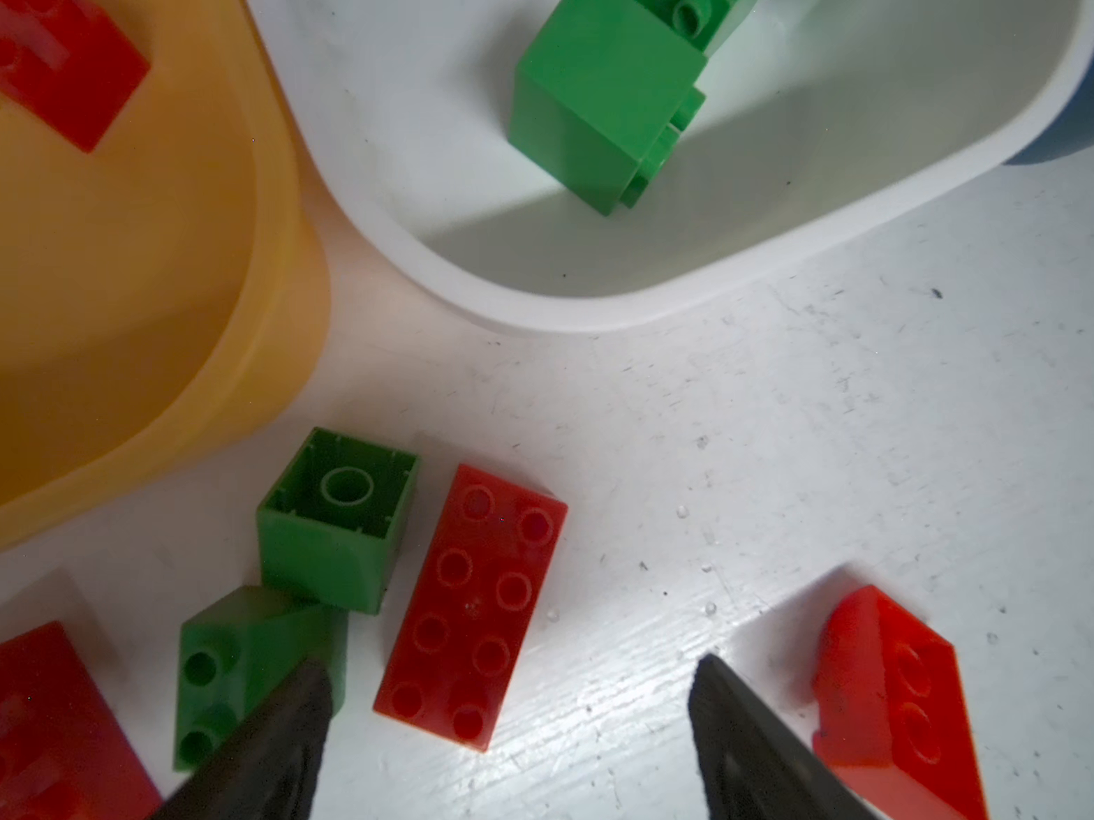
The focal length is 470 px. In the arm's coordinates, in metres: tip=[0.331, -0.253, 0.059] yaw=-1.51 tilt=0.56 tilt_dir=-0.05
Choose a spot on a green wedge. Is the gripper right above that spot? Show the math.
Green wedge: at (238, 667)
Where the gripper would land: (495, 629)
Offset right in the picture ≈ -0.060 m
Offset up in the picture ≈ -0.003 m
Picture right, in the arm's axes = (cos(yaw), sin(yaw)) = (cos(-1.51), sin(-1.51)) = (0.061, -0.998)
Picture up, in the arm's axes = (-sin(yaw), cos(yaw)) = (0.998, 0.061)
Move = offset right · picture right + offset up · picture up = -0.060 · (0.061, -0.998) + (-0.003) · (0.998, 0.061) = (-0.007, 0.060) m
Goal = tip + move = (0.331, -0.253) + (-0.007, 0.060) = (0.324, -0.193) m
Distance to move = √((-0.007)² + 0.060²) = 0.060 m
Lined up (within 0.02 m)? 0.060 ≥ 0.02, so no
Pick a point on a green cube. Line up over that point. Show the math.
Green cube: at (339, 537)
Where the gripper would land: (495, 629)
Offset right in the picture ≈ -0.038 m
Offset up in the picture ≈ 0.024 m
Picture right, in the arm's axes = (cos(yaw), sin(yaw)) = (cos(-1.51), sin(-1.51)) = (0.061, -0.998)
Picture up, in the arm's axes = (-sin(yaw), cos(yaw)) = (0.998, 0.061)
Move = offset right · picture right + offset up · picture up = -0.038 · (0.061, -0.998) + 0.024 · (0.998, 0.061) = (0.022, 0.039) m
Goal = tip + move = (0.331, -0.253) + (0.022, 0.039) = (0.353, -0.214) m
Distance to move = √(0.022² + 0.039²) = 0.045 m
Lined up before moving (within 0.02 m)? 0.045 ≥ 0.02, so no
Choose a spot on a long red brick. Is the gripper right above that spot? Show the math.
Long red brick: at (470, 610)
Where the gripper would land: (495, 629)
Offset right in the picture ≈ -0.007 m
Offset up in the picture ≈ 0.004 m
Picture right, in the arm's axes = (cos(yaw), sin(yaw)) = (cos(-1.51), sin(-1.51)) = (0.061, -0.998)
Picture up, in the arm's axes = (-sin(yaw), cos(yaw)) = (0.998, 0.061)
Move = offset right · picture right + offset up · picture up = -0.007 · (0.061, -0.998) + 0.004 · (0.998, 0.061) = (0.004, 0.007) m
Goal = tip + move = (0.331, -0.253) + (0.004, 0.007) = (0.335, -0.246) m
Distance to move = √(0.004² + 0.007²) = 0.008 m
Lined up (within 0.02 m)? 0.008 < 0.02, so yes
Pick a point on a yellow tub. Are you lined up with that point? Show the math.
Yellow tub: at (274, 218)
Where the gripper would land: (495, 629)
Offset right in the picture ≈ -0.040 m
Offset up in the picture ≈ 0.080 m
Picture right, in the arm's axes = (cos(yaw), sin(yaw)) = (cos(-1.51), sin(-1.51)) = (0.061, -0.998)
Picture up, in the arm's axes = (-sin(yaw), cos(yaw)) = (0.998, 0.061)
Move = offset right · picture right + offset up · picture up = -0.040 · (0.061, -0.998) + 0.080 · (0.998, 0.061) = (0.077, 0.045) m
Goal = tip + move = (0.331, -0.253) + (0.077, 0.045) = (0.408, -0.208) m
Distance to move = √(0.077² + 0.045²) = 0.089 m
Lined up (within 0.02 m)? 0.089 ≥ 0.02, so no
